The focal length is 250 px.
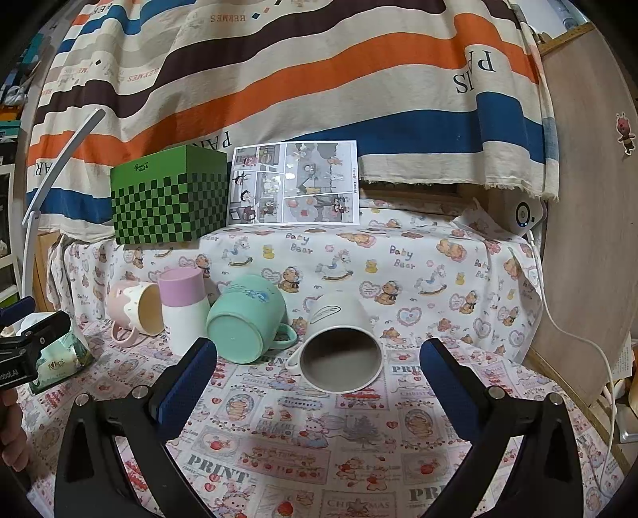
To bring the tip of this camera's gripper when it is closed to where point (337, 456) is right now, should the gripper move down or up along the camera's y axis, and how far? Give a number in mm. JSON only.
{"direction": "down", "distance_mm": 117}

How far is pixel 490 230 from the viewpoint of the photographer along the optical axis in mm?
357

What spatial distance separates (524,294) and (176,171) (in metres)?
0.555

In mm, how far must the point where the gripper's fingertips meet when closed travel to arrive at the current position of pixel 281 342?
196

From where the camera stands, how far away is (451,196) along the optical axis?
0.412 metres

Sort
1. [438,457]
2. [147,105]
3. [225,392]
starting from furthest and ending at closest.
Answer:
[147,105]
[225,392]
[438,457]

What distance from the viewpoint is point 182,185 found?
0.275m

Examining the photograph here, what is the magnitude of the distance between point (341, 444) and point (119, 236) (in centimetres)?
42.9

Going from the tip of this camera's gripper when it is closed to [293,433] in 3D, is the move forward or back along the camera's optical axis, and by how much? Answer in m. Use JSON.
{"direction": "forward", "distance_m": 0.051}

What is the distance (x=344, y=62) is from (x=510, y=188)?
0.328 metres

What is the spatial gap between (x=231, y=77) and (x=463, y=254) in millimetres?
505

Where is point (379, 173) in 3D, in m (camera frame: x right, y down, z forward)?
(0.097, -0.152, 0.364)

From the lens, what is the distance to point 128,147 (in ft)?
1.079

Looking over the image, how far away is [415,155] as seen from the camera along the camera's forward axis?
30.6 cm

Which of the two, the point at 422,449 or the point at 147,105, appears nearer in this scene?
the point at 422,449

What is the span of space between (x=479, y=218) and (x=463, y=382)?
1.326 ft

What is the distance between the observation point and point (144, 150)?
331mm

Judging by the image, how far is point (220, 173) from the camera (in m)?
0.370

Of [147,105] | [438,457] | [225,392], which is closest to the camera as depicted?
[438,457]

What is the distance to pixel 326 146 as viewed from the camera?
399mm

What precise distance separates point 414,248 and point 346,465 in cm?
25.4

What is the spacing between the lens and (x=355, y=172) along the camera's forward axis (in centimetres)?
39.7

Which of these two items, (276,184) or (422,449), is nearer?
(422,449)

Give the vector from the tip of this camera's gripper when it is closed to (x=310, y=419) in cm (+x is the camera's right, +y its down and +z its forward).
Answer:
(-0.9, 10.5, 6.9)

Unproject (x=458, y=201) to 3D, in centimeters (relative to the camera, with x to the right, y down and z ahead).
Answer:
(26.8, -12.8, 40.4)

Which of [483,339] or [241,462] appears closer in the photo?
[241,462]

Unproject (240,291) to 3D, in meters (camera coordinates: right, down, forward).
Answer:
(-0.093, 0.027, 0.281)
